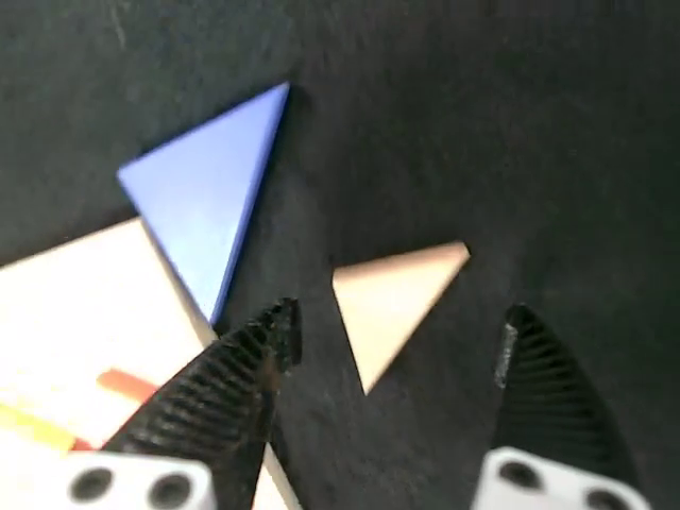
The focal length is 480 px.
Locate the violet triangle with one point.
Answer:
(207, 191)

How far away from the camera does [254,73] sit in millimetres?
118

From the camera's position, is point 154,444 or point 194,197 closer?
point 154,444

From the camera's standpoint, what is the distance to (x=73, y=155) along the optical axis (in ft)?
0.427

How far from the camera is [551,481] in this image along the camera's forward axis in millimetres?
74

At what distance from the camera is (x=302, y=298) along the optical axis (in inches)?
5.45

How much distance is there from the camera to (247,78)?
118 mm

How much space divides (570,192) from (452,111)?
0.118 feet

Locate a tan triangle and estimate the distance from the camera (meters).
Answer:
[389, 292], 0.124 meters

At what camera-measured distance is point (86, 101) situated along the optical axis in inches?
4.90

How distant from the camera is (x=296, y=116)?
12.0 centimetres

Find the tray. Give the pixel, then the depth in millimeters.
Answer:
(95, 286), 141 millimeters

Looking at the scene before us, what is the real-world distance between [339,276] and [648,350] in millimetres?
88

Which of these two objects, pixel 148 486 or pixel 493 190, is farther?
pixel 493 190

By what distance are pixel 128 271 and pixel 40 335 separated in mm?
40

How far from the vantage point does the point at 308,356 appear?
14.5cm

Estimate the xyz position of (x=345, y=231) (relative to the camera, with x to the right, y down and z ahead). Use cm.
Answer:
(0.3, -0.5, 13.0)

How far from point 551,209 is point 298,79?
7.1 cm

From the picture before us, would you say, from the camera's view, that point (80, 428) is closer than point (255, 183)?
No

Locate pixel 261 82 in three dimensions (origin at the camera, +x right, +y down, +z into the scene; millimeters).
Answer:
(-18, -40, 118)
